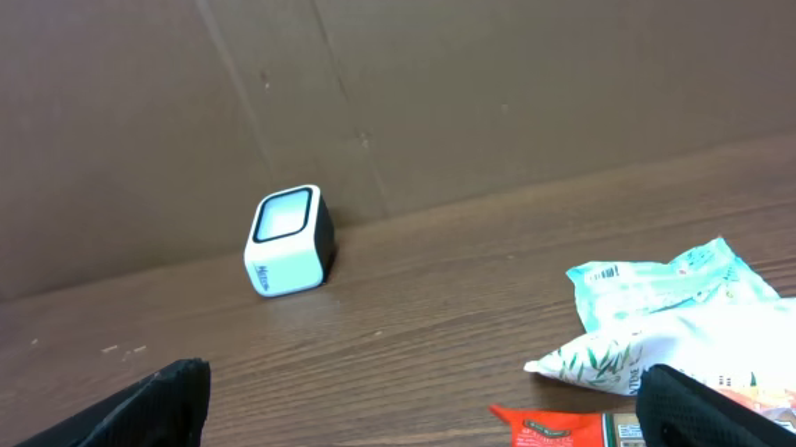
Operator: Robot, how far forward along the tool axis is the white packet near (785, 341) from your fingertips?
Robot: 137 mm
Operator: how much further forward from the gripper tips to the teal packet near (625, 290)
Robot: 216 mm
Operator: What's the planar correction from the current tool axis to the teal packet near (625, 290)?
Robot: right: 150 mm, down: 118 mm
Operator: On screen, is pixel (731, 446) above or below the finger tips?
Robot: below
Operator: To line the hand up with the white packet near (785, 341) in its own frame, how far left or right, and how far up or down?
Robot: right: 209 mm, down: 101 mm
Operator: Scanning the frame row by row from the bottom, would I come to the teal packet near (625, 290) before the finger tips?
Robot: no
